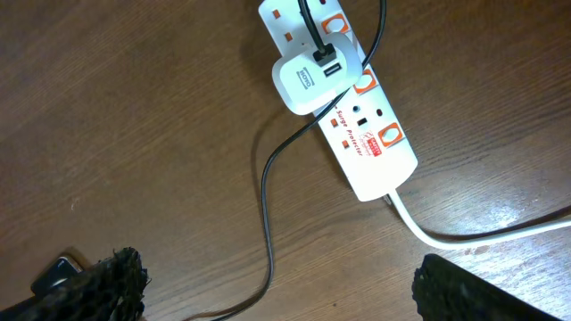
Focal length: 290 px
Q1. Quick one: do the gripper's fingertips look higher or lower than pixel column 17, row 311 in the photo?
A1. Higher.

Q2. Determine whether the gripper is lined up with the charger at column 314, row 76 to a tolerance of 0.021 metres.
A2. Nope.

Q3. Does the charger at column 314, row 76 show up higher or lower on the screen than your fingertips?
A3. Higher.

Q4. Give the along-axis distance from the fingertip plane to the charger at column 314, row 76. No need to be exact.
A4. About 16 centimetres.

